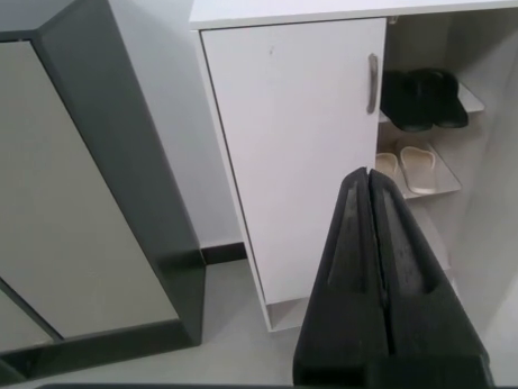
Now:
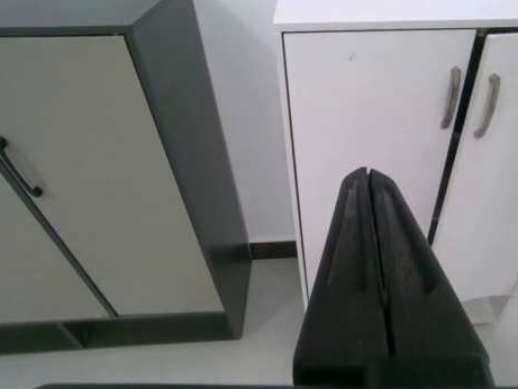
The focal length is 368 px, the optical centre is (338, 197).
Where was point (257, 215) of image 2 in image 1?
[206, 219]
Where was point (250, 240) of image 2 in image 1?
[201, 245]
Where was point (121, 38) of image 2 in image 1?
[28, 44]
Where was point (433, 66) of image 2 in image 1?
[351, 55]
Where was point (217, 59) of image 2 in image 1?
[143, 63]
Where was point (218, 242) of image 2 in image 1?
[166, 250]
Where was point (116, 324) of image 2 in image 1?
[62, 348]
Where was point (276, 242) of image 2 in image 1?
[229, 244]
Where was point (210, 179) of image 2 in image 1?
[149, 185]
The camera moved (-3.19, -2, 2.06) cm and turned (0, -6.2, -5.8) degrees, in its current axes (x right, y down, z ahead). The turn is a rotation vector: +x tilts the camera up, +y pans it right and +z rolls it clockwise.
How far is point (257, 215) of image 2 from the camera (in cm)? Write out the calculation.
Match in image 1: (206, 219)
Lens distortion: small
With the camera's turn undone = (206, 219) rotated by (0, 6.2, 5.8) degrees = (248, 207)
Disparity in x = 248 - 257 = -9 px, too small to triangulate
Depth by eye ≈ 97.2 cm
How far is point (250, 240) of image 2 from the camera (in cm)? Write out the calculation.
Match in image 1: (201, 245)
Lens distortion: small
With the camera's turn undone = (201, 245) rotated by (0, 6.2, 5.8) degrees = (241, 232)
Disparity in x = 241 - 250 = -9 px, too small to triangulate
Depth by eye ≈ 102.7 cm
